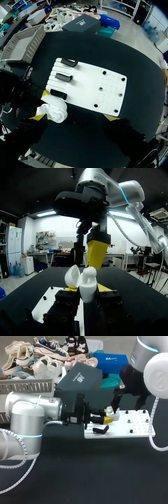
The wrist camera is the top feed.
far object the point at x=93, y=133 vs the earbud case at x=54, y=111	The point at x=93, y=133
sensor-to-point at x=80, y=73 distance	269mm
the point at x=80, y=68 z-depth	273mm
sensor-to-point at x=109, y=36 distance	938mm
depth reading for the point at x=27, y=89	123mm
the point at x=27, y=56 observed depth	258mm
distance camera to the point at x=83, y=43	305mm
